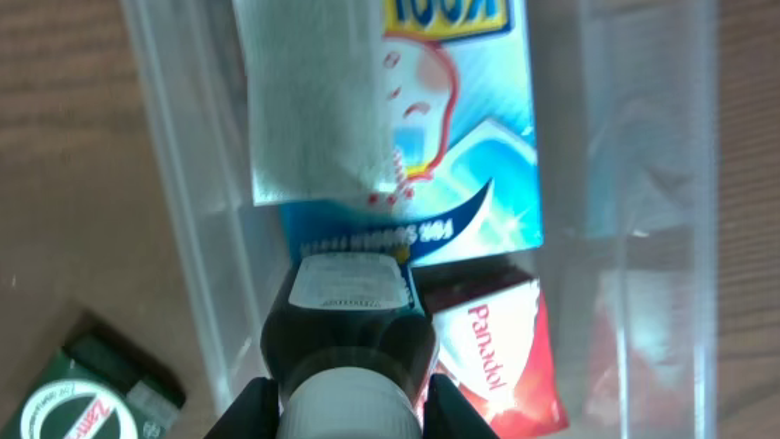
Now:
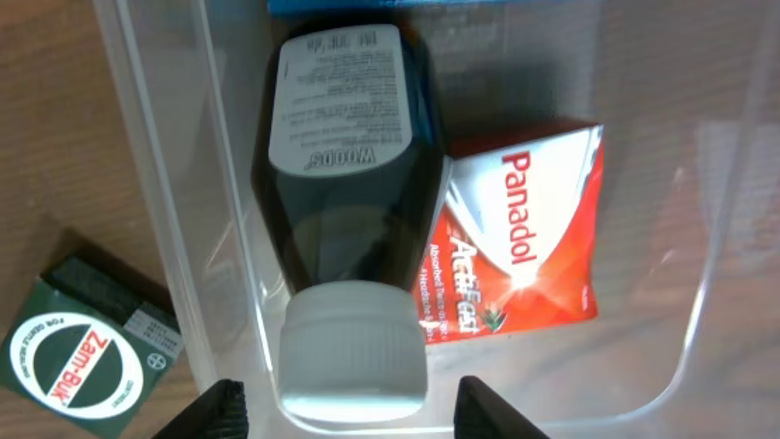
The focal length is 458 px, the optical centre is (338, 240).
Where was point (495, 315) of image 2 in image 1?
hidden
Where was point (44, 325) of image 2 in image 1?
[56, 392]
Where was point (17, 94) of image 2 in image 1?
[64, 200]
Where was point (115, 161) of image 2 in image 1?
[135, 254]
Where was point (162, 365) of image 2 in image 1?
[155, 435]
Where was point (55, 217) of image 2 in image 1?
[78, 299]
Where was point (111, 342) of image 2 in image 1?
[113, 411]
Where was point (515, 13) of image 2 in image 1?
hidden
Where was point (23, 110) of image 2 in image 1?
[66, 212]
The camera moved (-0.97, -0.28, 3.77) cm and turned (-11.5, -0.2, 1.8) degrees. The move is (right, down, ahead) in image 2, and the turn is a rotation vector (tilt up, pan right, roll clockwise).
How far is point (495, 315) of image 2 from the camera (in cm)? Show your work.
Match in image 1: hidden, so can't triangulate
Depth by eye ≈ 16.1 cm
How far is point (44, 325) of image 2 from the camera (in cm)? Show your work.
Match in image 1: (56, 392)
Lens distortion: small
Corrected for the turn = (56, 392) rotated by (11.5, 0.2, -1.8) degrees = (74, 303)
Shift in x = 74 - 44 = 30 px
Pixels from centre = 74 - 338 = -264 px
Depth = (focal length * move right - pixels from centre * move ahead) / shift = (458 * (-0.97) - (-264) * 3.77) / 30 = (-444.26 - (-995.28)) / 30 = 551.02 / 30 = 18.4 cm
